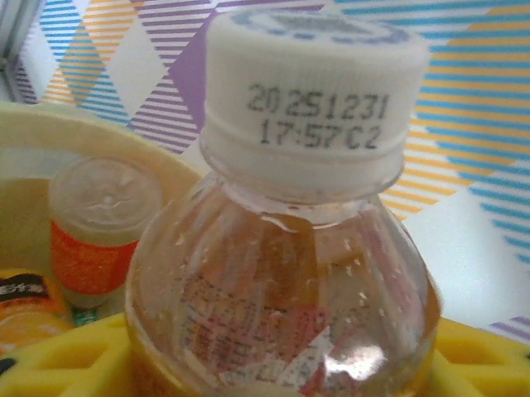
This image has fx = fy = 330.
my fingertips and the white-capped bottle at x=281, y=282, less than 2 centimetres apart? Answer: nope
